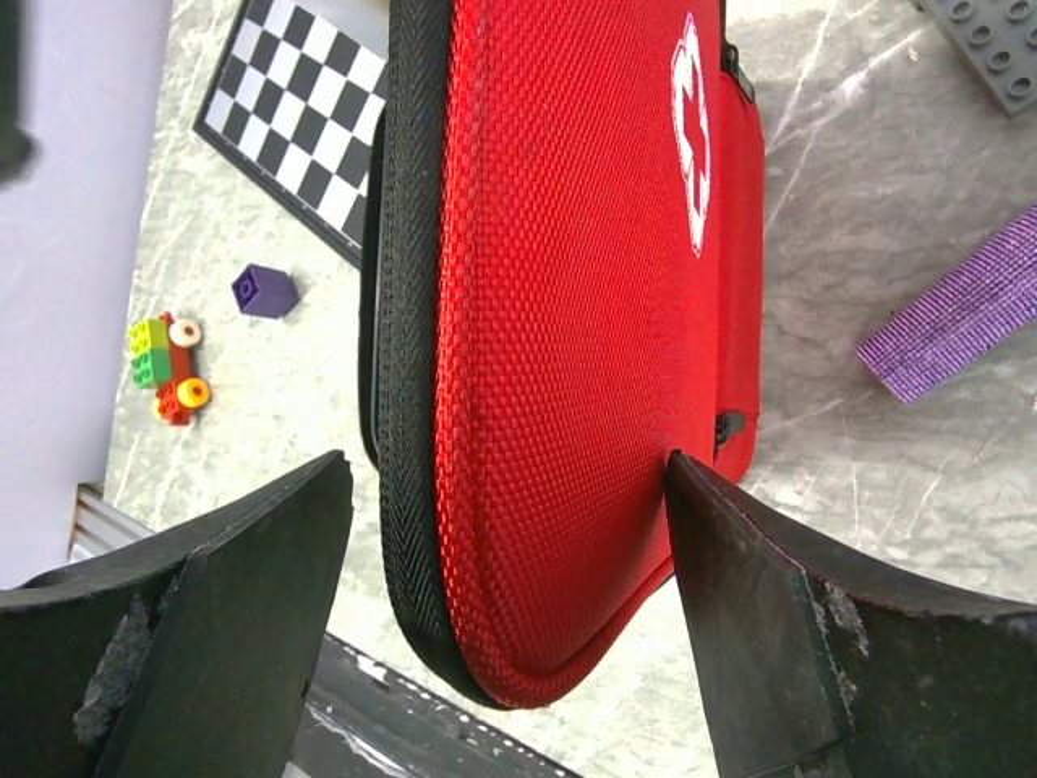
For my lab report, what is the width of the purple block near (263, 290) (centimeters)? ~5.7 centimeters
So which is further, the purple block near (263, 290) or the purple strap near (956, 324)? The purple block
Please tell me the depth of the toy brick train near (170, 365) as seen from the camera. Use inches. ~24.9 inches
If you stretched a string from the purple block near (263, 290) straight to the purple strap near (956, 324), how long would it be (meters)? ~0.497 meters
